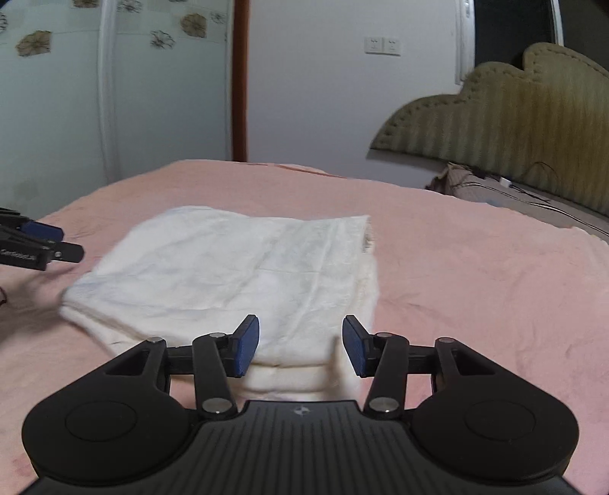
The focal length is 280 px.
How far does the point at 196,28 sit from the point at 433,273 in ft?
5.284

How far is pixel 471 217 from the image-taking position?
0.556 metres

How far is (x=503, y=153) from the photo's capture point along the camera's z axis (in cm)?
107.0

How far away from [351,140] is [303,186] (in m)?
0.959

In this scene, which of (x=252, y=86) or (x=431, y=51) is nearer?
(x=431, y=51)

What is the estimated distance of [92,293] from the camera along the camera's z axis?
210 mm

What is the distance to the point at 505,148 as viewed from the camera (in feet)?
3.452

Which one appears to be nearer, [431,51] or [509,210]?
[509,210]

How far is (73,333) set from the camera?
237 mm

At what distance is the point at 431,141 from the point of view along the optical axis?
123.0cm

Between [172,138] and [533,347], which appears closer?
[533,347]

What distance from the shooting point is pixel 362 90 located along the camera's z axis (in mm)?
1309

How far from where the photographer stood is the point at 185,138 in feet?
4.190

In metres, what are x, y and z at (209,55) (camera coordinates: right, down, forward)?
(-0.534, -1.153, 1.224)

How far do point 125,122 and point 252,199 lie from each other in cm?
83.7

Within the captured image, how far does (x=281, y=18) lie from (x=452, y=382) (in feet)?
6.384

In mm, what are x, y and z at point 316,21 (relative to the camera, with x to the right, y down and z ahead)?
(72, -1369, 1200)

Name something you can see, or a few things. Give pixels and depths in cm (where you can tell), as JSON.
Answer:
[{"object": "pink bed", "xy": [476, 274], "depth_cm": 37.4}, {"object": "pants", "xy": [244, 274]}]
